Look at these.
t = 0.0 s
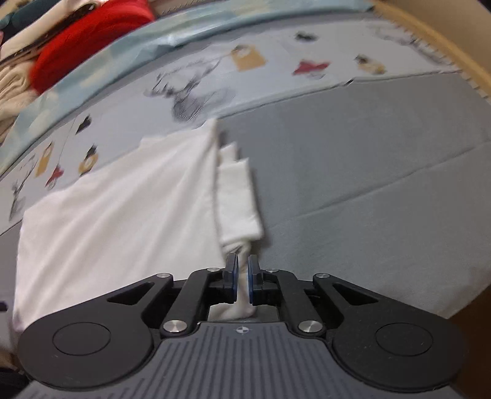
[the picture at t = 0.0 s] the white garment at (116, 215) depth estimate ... 11 in.
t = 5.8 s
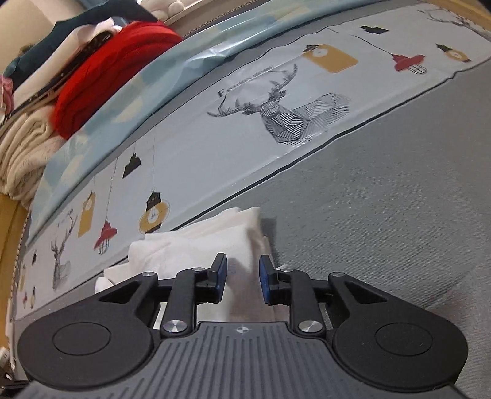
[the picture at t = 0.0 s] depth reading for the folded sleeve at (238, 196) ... 10 in.
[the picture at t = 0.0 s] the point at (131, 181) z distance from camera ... 12 in.
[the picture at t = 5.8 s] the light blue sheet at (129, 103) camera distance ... 23 in.
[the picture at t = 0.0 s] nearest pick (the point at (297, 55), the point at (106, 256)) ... The point at (106, 256).
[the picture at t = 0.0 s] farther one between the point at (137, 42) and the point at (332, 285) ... The point at (137, 42).
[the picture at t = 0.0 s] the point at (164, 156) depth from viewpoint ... 12 in.
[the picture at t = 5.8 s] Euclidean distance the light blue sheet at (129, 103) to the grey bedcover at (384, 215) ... 28 in.
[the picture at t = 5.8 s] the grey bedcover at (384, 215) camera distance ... 7 in.
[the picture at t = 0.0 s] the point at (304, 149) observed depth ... 11 in.
